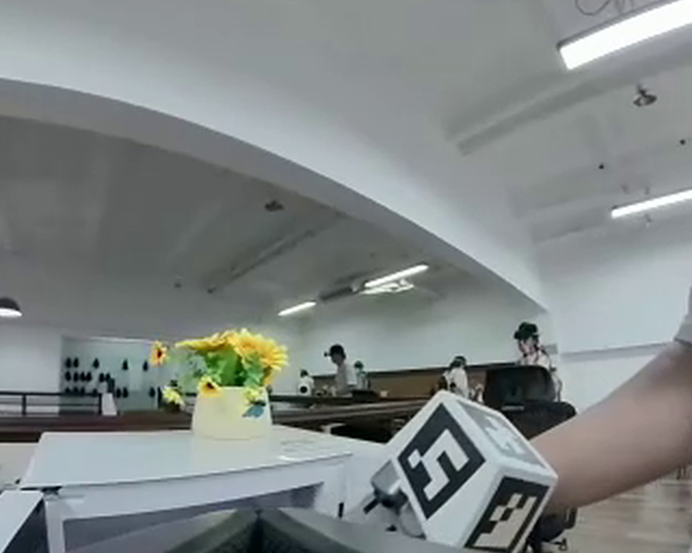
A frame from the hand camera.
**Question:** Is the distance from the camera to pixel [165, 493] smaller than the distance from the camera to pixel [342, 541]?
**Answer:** No

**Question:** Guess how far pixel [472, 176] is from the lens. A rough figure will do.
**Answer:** 344 centimetres

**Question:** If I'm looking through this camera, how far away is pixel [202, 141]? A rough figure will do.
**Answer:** 132 centimetres

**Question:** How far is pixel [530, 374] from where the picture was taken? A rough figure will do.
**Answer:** 139 centimetres

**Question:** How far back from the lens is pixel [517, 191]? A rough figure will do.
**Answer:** 407 centimetres

